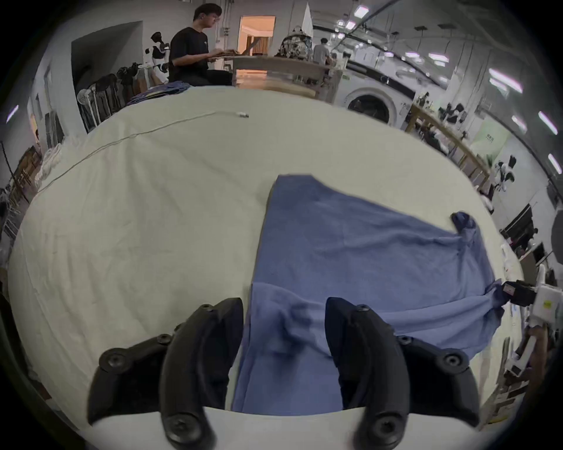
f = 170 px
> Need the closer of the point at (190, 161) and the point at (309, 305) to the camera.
The point at (309, 305).
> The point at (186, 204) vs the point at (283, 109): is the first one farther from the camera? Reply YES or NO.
NO.
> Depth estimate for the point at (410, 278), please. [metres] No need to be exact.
0.18 meters.
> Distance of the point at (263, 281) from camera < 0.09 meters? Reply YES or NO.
NO.
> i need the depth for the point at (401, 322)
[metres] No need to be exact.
0.15 meters.
